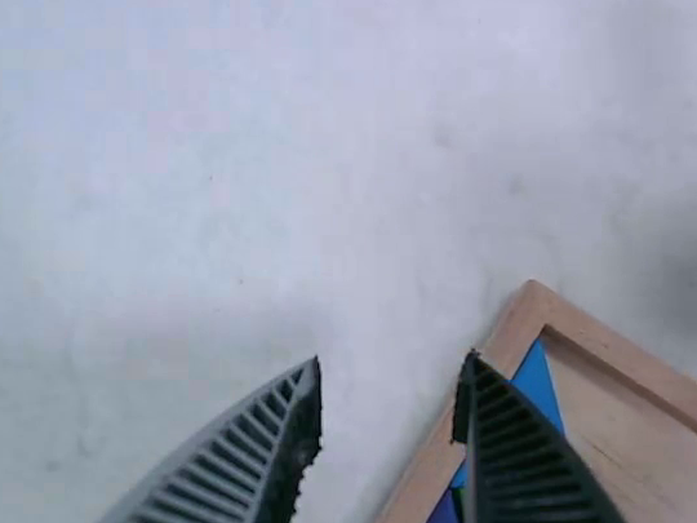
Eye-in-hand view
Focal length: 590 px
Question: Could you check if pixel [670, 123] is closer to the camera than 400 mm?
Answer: yes

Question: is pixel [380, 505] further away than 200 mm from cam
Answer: no

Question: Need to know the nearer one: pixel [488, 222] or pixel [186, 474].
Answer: pixel [186, 474]

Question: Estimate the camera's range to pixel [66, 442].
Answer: 147 mm

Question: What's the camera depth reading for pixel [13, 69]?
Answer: 161 mm

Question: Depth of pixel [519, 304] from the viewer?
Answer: 158 mm

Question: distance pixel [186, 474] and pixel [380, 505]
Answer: 74 mm

